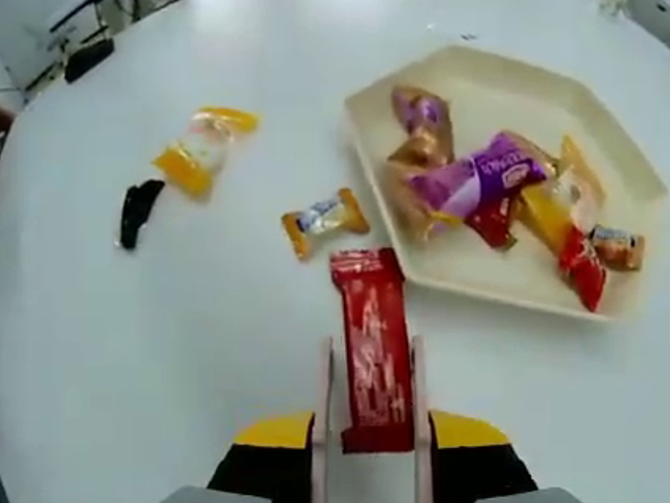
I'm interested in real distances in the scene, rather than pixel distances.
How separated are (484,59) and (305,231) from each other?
187mm

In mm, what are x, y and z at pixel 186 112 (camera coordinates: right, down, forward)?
(-127, -116, 245)

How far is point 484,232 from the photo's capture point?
0.158m

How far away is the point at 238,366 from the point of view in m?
0.150

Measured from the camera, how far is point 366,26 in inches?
11.33

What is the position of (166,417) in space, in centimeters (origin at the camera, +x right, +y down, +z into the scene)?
(-8.9, 8.3, 14.0)

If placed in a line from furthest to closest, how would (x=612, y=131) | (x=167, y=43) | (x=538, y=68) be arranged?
(x=167, y=43) → (x=538, y=68) → (x=612, y=131)

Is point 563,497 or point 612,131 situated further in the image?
point 612,131

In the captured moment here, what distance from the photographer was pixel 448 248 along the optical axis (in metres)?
0.161

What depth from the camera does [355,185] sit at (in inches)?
7.49

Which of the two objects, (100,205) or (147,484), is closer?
(147,484)

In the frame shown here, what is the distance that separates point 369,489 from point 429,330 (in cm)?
8.0

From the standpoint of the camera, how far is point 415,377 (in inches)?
4.54

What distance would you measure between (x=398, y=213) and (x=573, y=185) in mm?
99

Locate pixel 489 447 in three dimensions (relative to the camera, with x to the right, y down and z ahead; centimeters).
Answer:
(4.0, 5.3, 7.1)

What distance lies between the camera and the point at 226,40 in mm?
305

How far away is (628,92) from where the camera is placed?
23.0 centimetres

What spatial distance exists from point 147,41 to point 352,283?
1.545 ft

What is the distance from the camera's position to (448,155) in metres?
0.168

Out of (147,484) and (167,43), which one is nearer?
(147,484)

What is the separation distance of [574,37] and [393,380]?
470 mm

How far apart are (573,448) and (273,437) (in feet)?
0.465

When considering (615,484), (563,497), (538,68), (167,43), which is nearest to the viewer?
(563,497)
